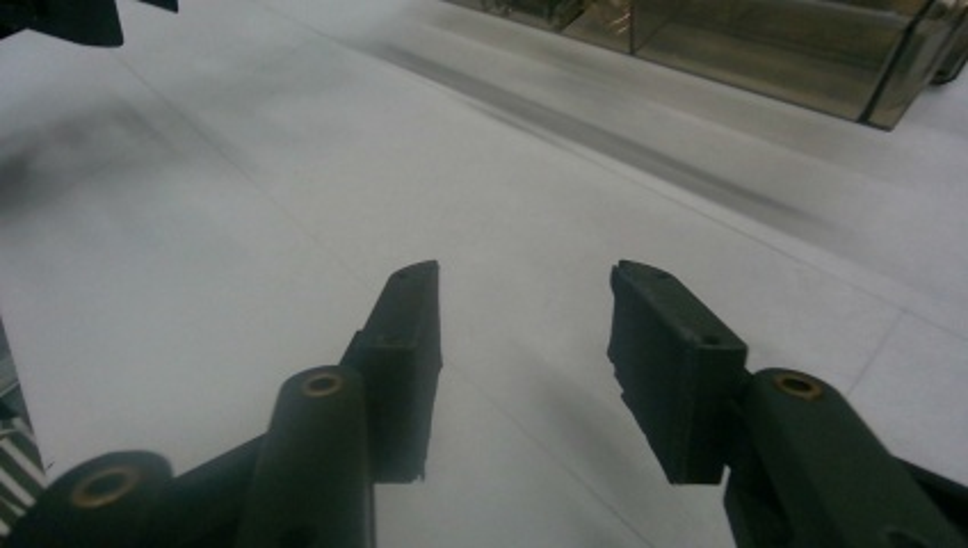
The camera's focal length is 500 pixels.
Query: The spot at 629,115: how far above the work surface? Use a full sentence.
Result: Relative to the work surface, the height of the spot at 629,115 is 0.000 metres.
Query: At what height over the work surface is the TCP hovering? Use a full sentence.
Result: The fingertips are 0.036 metres off the work surface.
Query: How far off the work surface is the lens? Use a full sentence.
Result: The camera is 0.132 metres above the work surface.
